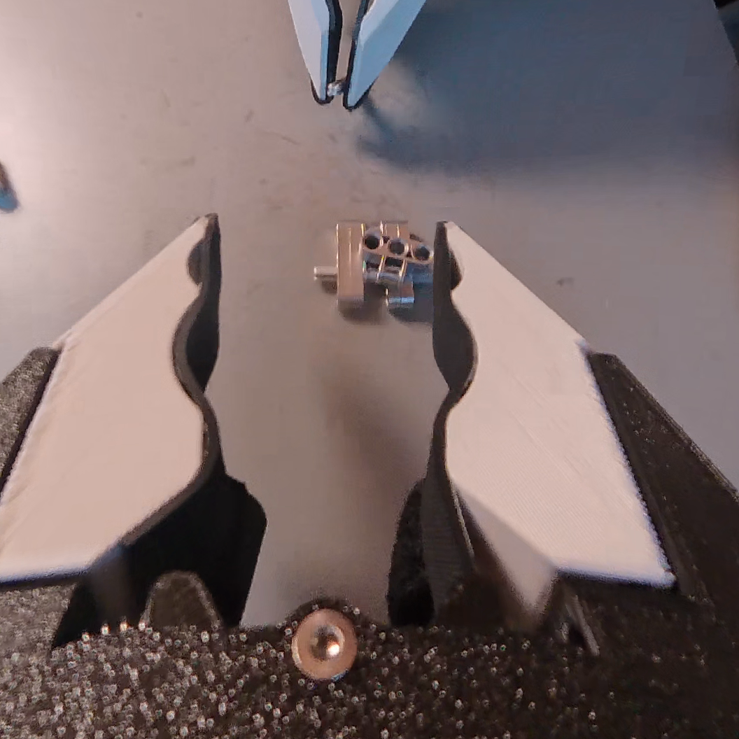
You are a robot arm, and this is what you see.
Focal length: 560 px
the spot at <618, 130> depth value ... 21.3 cm
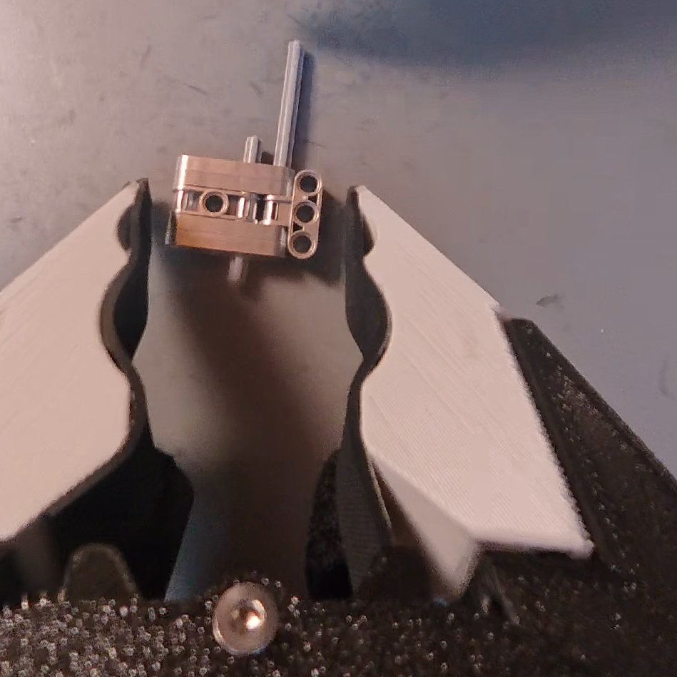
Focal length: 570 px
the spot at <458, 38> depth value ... 16.0 cm
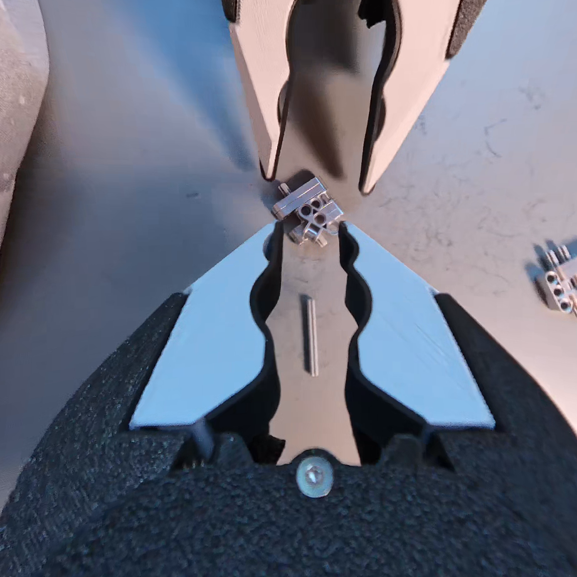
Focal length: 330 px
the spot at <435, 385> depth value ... 7.0 cm
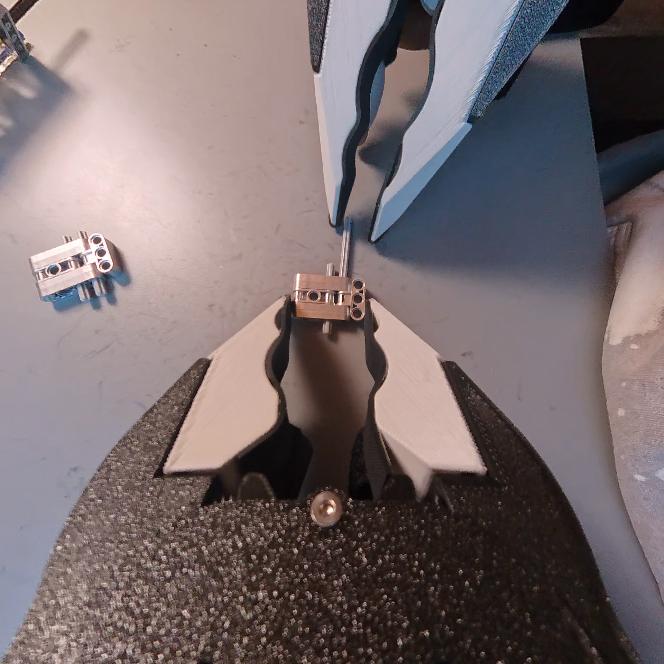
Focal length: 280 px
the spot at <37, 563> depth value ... 12.4 cm
